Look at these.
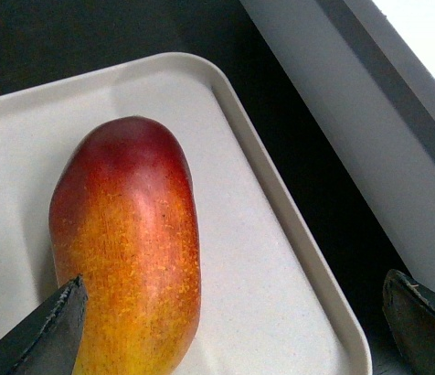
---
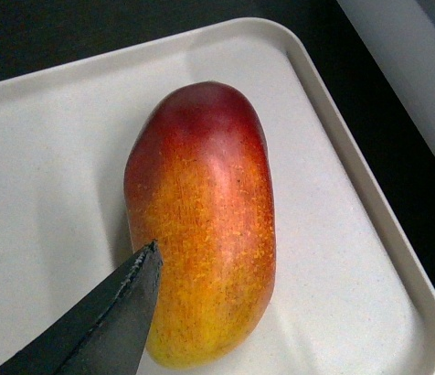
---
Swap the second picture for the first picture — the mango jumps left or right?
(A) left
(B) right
A
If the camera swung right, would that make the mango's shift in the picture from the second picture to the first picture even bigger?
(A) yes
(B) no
A
